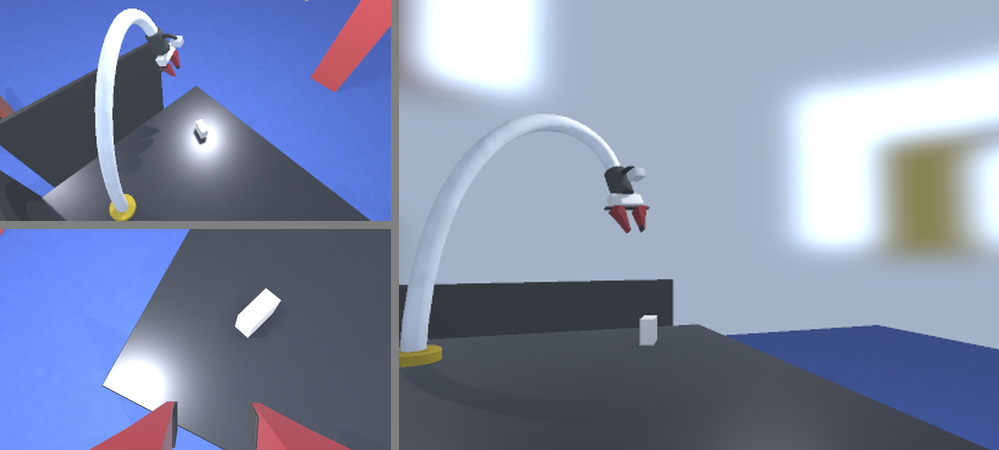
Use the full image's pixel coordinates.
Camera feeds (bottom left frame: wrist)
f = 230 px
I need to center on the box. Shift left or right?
To reach the box, the hand has to go right.
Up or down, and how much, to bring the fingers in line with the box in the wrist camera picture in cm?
The vertical component of the box's offset from the gripper axis, in the wrist image, is 4.0 centimetres up.
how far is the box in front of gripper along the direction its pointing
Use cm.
The fingertips would draw level with the box after a forward move of 23.1 centimetres.
